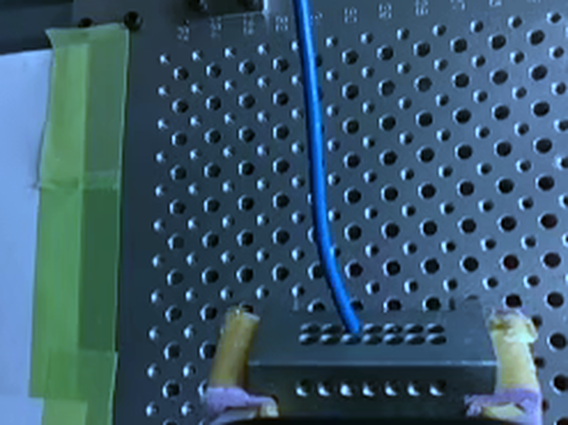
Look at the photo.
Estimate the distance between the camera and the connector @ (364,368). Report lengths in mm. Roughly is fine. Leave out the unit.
117
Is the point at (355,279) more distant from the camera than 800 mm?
no
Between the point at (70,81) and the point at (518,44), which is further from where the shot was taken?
point at (70,81)
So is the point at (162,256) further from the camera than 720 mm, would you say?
no
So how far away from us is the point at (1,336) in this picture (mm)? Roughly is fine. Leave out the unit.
412
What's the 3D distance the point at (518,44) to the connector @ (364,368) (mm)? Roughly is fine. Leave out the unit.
290
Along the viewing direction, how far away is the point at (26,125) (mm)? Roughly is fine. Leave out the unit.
438
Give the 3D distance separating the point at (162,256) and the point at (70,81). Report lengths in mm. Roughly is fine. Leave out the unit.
125
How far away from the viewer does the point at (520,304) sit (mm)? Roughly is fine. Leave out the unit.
334
